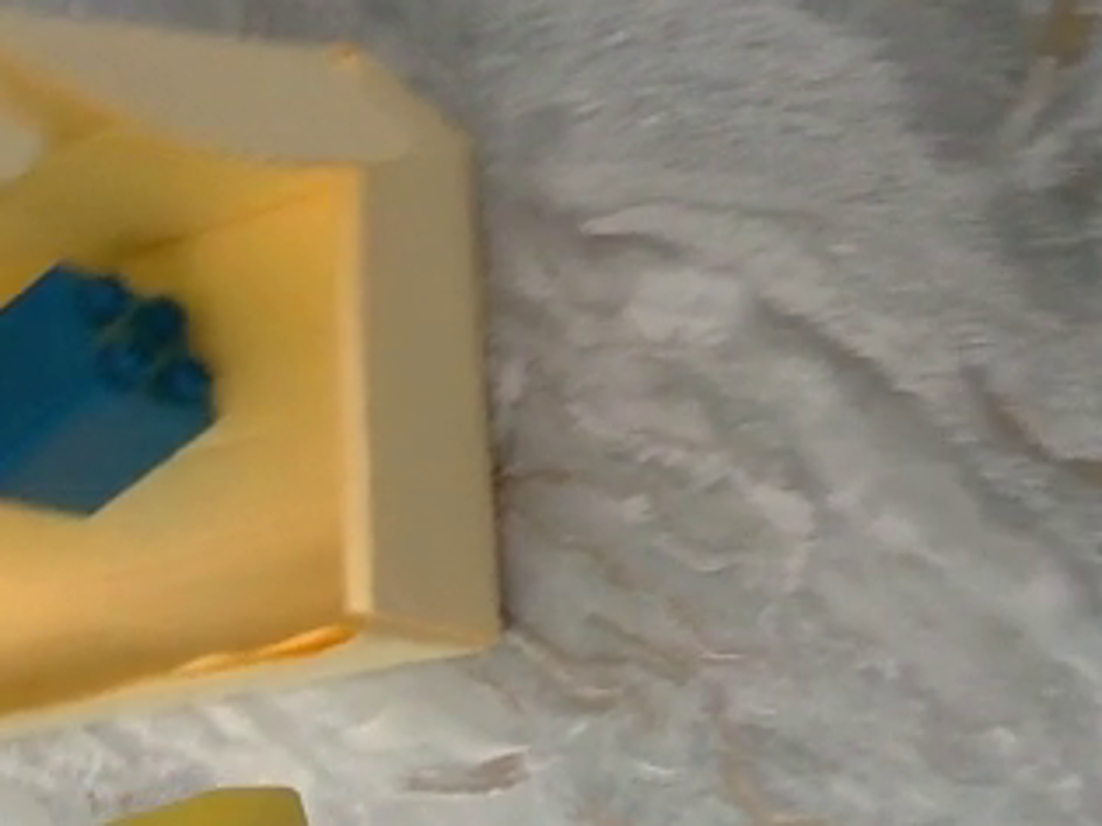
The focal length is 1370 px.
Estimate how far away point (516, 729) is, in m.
0.24
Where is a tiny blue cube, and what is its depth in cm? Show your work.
Pixel: (75, 390)
Edge pixels: (1, 308), (138, 481)
Span in pixels = sqrt((138 - 1)**2 + (481 - 308)**2) = 221 px
True span ~ 4.4 cm
Depth = focal length * true span / span in pixels = 1370 * 4.4 / 221 = 27.3 cm
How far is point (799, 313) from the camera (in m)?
0.24
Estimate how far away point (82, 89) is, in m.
0.17
